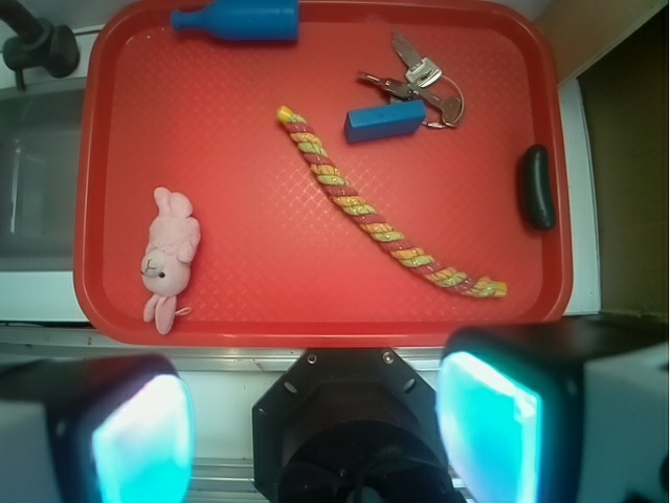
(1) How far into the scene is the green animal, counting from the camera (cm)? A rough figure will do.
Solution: The camera can't see the green animal from here.
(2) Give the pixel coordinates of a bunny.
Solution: (166,258)
